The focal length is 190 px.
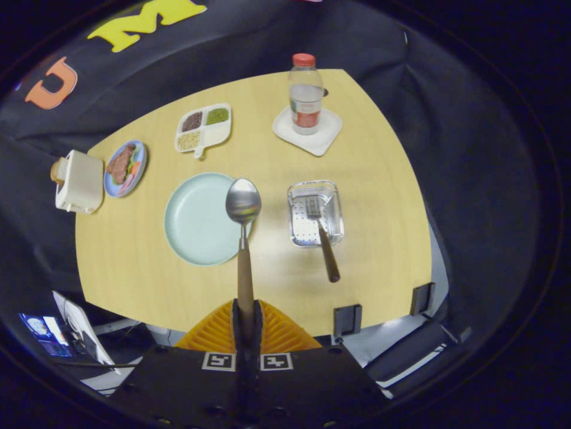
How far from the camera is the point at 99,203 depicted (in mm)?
388

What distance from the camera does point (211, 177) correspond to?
0.373m

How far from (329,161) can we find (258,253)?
0.851 ft

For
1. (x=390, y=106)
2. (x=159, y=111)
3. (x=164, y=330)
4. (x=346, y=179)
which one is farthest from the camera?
(x=164, y=330)

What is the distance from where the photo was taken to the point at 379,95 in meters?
0.633

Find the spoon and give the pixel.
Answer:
(243, 205)

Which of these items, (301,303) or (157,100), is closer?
(301,303)

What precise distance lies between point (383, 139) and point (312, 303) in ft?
1.465

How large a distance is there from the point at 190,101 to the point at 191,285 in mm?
626

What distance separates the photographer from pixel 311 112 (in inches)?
12.26

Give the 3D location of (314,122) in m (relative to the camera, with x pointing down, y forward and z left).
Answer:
(-0.214, 0.348, -0.066)

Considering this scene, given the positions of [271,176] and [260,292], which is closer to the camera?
[260,292]

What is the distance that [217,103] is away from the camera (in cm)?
43.3

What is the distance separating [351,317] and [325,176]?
0.326 metres

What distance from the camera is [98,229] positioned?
39.4cm

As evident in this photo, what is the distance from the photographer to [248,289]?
133 mm

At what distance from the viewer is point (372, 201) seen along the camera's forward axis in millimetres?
361

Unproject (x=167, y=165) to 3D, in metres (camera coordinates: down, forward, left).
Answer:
(-0.151, 0.414, 0.301)
